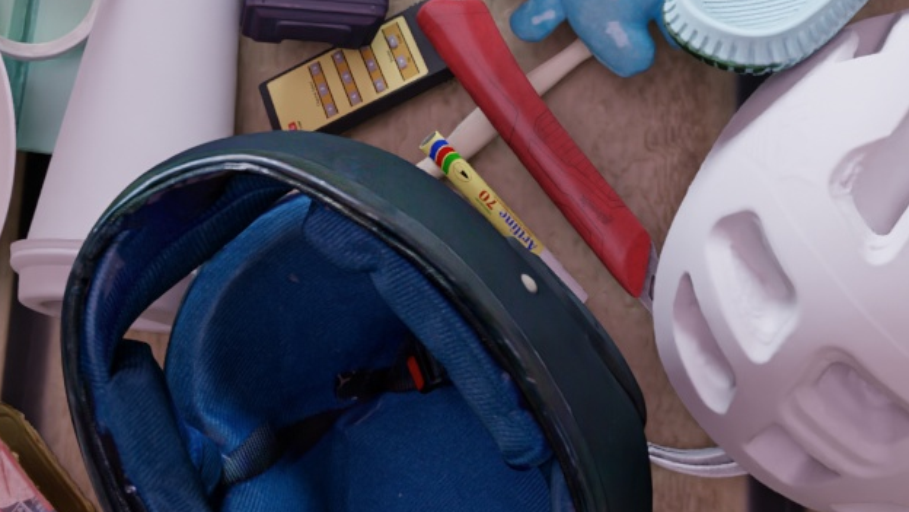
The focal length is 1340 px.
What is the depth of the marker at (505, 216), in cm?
76.9
